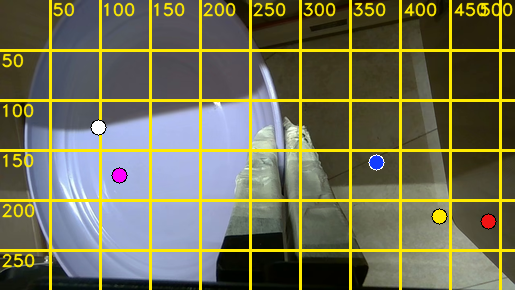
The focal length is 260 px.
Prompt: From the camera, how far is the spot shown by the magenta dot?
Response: 0.198 m.

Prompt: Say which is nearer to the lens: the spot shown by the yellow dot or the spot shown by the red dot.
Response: The spot shown by the red dot.

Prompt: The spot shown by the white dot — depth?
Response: 0.200 m.

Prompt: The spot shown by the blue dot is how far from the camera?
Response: 0.607 m.

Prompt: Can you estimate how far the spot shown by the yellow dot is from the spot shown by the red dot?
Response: 0.210 m.

